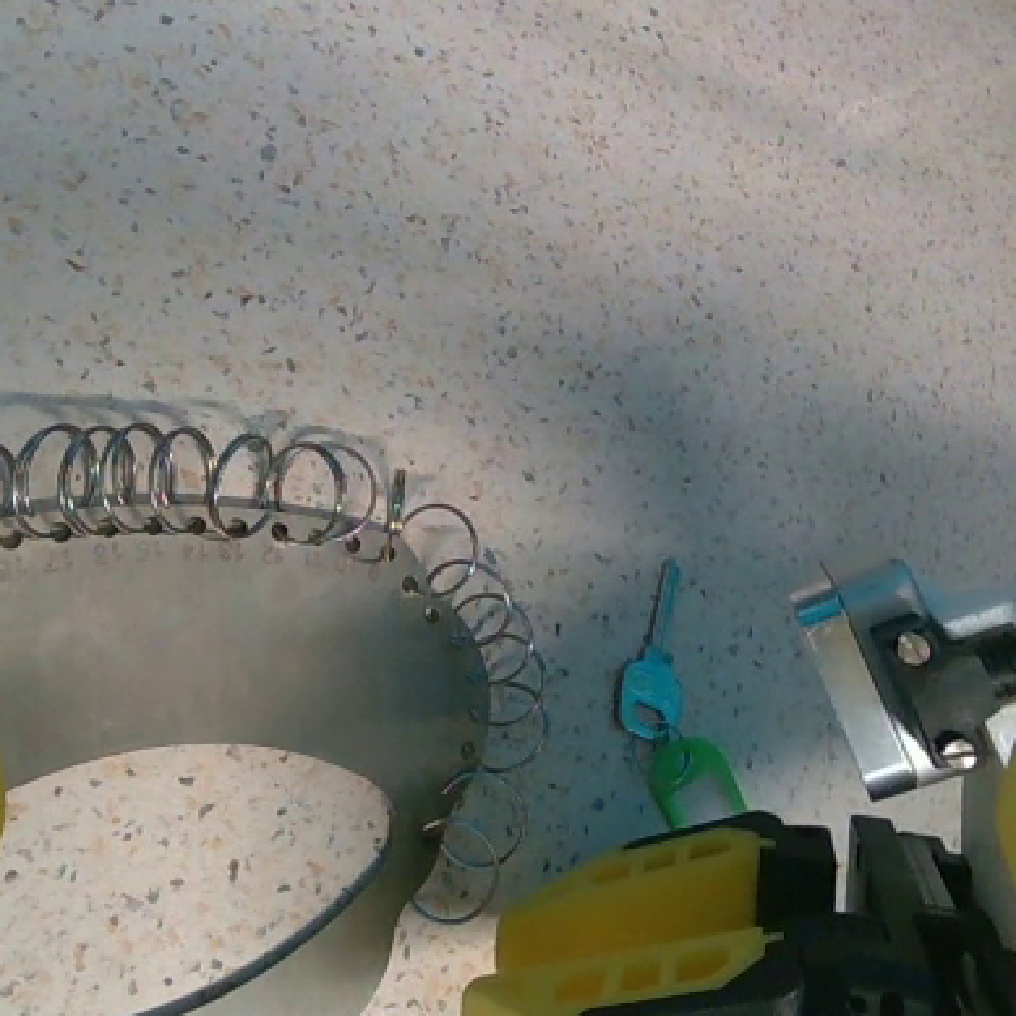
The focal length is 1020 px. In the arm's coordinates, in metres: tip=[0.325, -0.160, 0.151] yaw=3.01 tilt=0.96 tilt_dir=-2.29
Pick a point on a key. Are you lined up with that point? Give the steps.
Key: at (649, 696)
Going straight down, the gripper lands at: (61, 724)
Gap right in the picture ≈ 0.160 m
Gap up in the picture ≈ 0.006 m
Picture right, in the arm's axes = (cos(yaw), sin(yaw)) = (cos(3.01), sin(3.01)) = (-0.991, 0.131)
Picture up, in the arm's axes = (-sin(yaw), cos(yaw)) = (-0.131, -0.991)
Move = gap right * picture right + gap up * picture up = 0.160 * (-0.991, 0.131) + 0.006 * (-0.131, -0.991) = (-0.159, 0.015) m
New position = tip + move = (0.325, -0.160) + (-0.159, 0.015) = (0.166, -0.145) m
Distance to move = sqrt((-0.159)^2 + 0.015^2) = 0.160 m
Lined up (within 0.02 m)? 0.160 >= 0.02, so no
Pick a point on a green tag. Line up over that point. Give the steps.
Green tag: at (696, 790)
Going straight down, the gripper lands at: (61, 724)
Gap right in the picture ≈ 0.173 m
Gap up in the picture ≈ -0.020 m
Picture right, in the arm's axes = (cos(yaw), sin(yaw)) = (cos(3.01), sin(3.01)) = (-0.991, 0.131)
Picture up, in the arm's axes = (-sin(yaw), cos(yaw)) = (-0.131, -0.991)
Move = gap right * picture right + gap up * picture up = 0.173 * (-0.991, 0.131) + (-0.020) * (-0.131, -0.991) = (-0.169, 0.042) m
New position = tip + move = (0.325, -0.160) + (-0.169, 0.042) = (0.156, -0.118) m
Distance to move = sqrt((-0.169)^2 + 0.042^2) = 0.174 m
Lined up before moving (within 0.02 m)? 0.174 >= 0.02, so no
